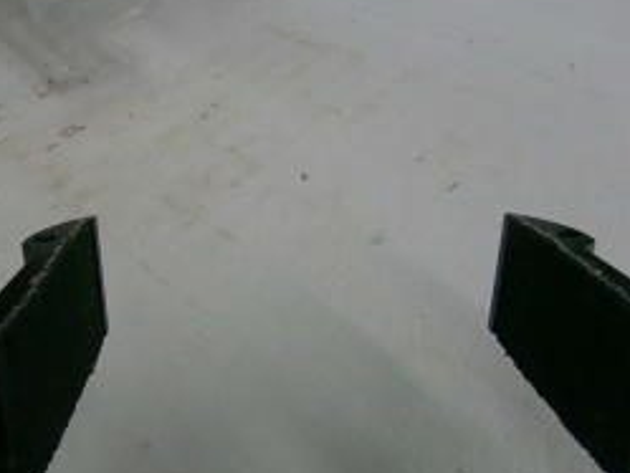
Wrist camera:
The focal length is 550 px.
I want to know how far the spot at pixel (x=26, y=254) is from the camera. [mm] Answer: Roughly 79 millimeters from the viewpoint.
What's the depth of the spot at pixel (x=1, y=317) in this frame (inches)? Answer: I'd say 2.5 inches.
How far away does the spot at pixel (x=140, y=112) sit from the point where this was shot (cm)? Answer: The depth is 18.8 centimeters.
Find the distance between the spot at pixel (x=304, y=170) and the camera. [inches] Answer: 6.8 inches, roughly.
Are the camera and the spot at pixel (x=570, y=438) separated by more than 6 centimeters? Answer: yes
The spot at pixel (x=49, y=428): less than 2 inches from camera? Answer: no
